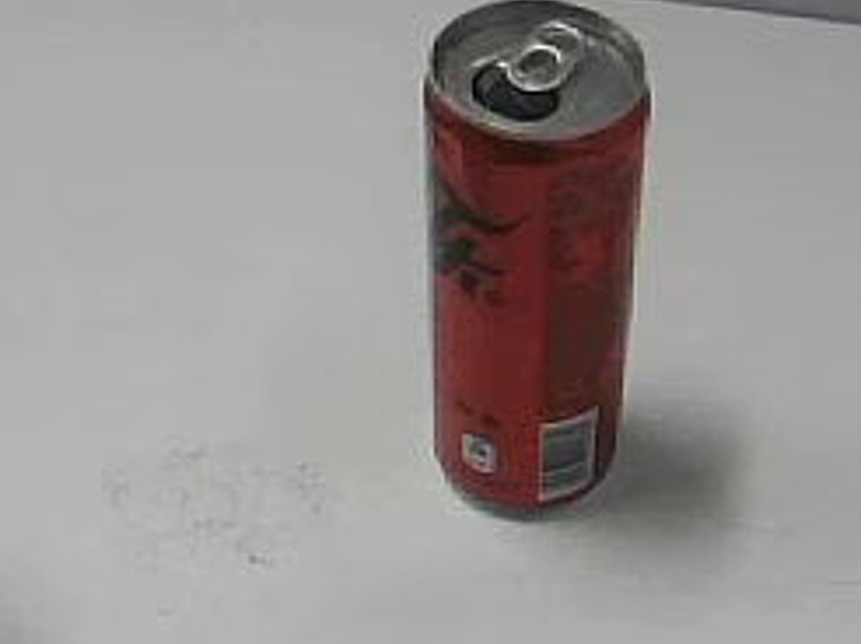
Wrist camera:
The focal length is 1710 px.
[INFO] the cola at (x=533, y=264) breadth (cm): 5.2
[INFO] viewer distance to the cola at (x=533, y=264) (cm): 42.3
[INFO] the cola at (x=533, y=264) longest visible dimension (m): 0.144
